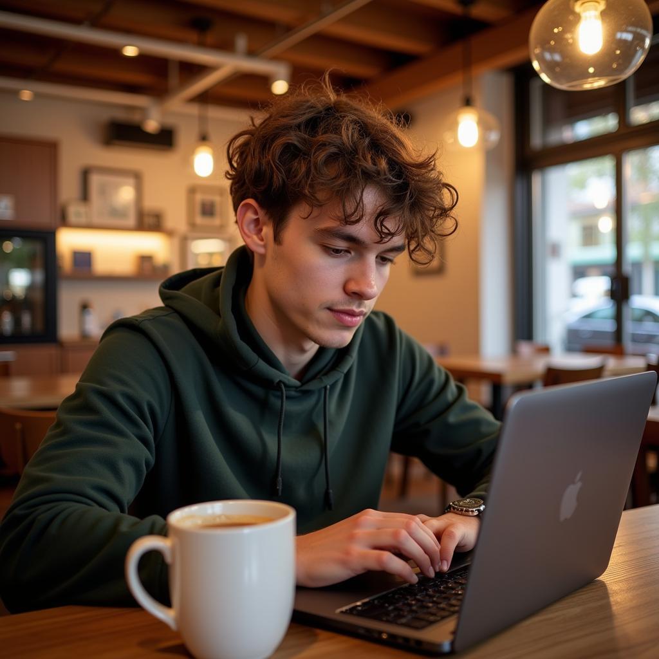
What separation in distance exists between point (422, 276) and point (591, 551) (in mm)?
5848

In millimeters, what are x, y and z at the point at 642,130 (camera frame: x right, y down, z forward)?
(2168, -1375, 5004)

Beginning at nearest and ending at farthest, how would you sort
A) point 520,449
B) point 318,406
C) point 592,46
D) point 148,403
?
1. point 520,449
2. point 148,403
3. point 318,406
4. point 592,46

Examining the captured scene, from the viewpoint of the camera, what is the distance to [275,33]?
5457 mm

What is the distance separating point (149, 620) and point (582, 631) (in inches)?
16.5

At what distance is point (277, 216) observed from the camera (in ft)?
3.87

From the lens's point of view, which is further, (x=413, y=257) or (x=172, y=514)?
(x=413, y=257)

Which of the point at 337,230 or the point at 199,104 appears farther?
the point at 199,104

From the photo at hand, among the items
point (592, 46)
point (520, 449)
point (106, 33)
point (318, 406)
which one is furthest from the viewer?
point (106, 33)

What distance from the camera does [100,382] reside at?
1004mm

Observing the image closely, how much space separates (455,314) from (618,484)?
5.50 m

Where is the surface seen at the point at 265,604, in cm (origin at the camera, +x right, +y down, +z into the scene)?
(-5, 22, 57)

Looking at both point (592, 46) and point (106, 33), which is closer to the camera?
point (592, 46)

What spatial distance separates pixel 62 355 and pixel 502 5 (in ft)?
13.9

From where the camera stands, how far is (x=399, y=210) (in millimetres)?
1126

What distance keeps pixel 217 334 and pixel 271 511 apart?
0.57m

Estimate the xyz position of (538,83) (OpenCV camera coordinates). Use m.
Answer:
(1.71, -2.00, 5.88)

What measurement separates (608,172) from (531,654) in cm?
527

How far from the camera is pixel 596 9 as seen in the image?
1556 mm

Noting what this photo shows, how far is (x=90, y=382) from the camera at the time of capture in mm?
1008

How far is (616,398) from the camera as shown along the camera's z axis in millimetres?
728

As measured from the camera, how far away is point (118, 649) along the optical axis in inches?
25.3

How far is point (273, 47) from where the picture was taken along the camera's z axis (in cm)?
505
